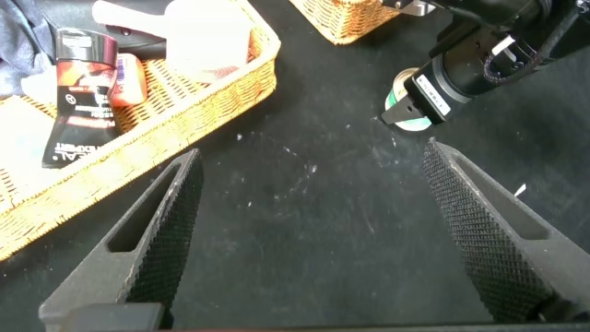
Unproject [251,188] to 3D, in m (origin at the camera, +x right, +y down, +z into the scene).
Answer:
(-0.040, 0.025, 0.313)

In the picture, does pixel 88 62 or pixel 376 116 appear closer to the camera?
pixel 88 62

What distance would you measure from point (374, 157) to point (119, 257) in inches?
11.75

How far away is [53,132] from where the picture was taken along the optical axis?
27.7 centimetres

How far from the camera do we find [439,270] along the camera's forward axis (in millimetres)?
293

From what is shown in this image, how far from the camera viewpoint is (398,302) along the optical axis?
0.917ft

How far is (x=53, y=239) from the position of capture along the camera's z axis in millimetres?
282

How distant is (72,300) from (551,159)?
45.9 cm

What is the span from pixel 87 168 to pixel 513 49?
13.73 inches

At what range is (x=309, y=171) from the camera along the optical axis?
325mm

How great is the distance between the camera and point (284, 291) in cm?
27.7

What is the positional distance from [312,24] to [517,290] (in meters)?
0.398

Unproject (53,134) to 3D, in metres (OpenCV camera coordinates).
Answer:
(-0.222, -0.029, 0.277)

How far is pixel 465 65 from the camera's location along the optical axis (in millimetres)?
252

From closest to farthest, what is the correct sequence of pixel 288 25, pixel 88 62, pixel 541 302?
pixel 541 302, pixel 88 62, pixel 288 25

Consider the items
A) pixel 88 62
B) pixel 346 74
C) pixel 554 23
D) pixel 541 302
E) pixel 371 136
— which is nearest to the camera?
pixel 541 302

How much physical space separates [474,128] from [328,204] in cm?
20.7

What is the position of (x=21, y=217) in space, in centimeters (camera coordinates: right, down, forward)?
(-22.4, 4.4, 24.7)

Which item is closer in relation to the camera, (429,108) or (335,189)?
(429,108)

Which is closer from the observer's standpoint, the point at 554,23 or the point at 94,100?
the point at 554,23

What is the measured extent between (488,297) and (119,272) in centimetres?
9.9

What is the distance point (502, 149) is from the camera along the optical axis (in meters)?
0.349

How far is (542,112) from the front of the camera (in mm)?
373
